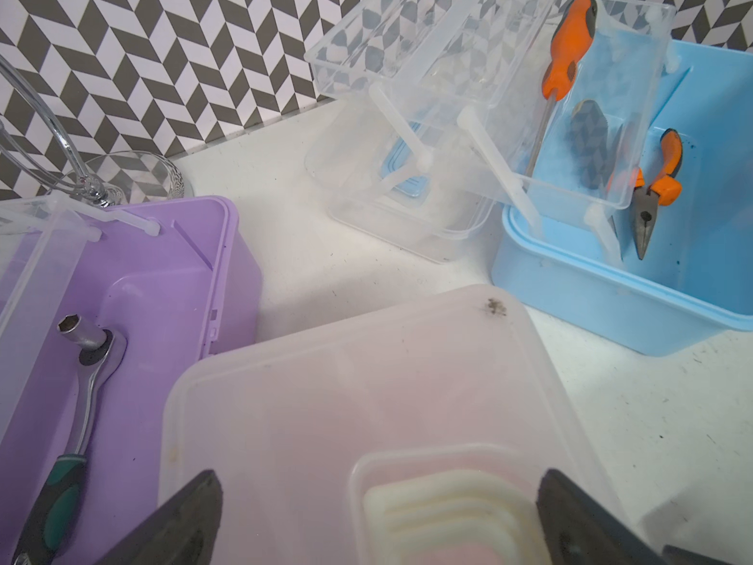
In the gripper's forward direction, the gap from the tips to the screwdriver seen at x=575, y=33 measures 25.6cm.
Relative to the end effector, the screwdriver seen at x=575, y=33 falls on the right.
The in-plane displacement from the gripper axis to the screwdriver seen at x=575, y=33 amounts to 17.4cm right and 14.3cm up.
